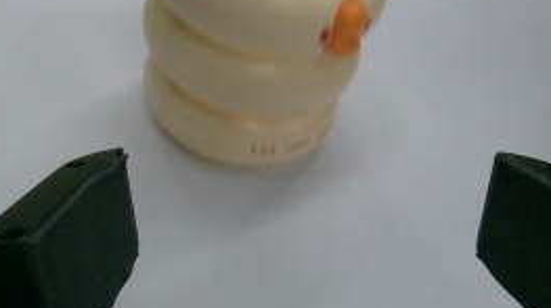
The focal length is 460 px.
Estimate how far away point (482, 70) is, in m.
0.345
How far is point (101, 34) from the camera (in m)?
0.267
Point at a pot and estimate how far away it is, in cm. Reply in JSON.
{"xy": [258, 63], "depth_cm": 17.5}
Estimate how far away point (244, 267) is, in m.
0.198
